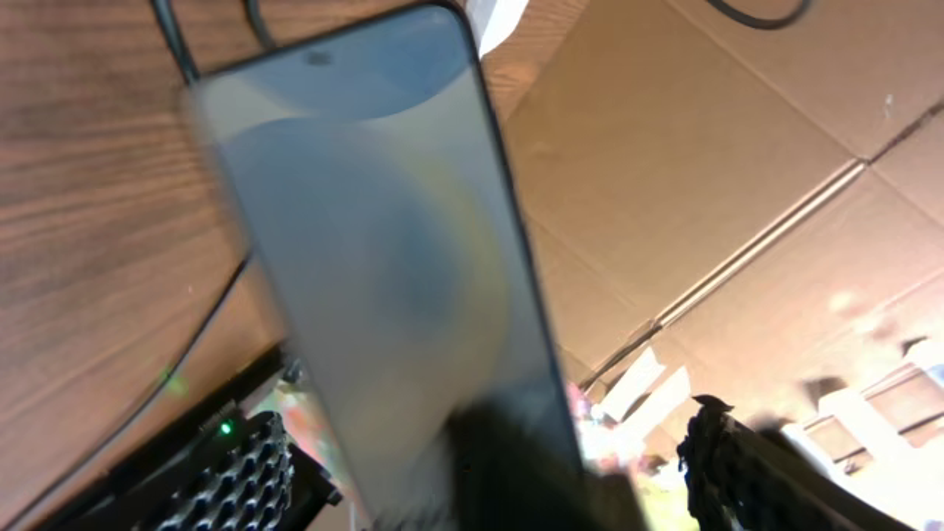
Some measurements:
finger-to-phone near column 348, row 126 gap (inches) ... 3.1
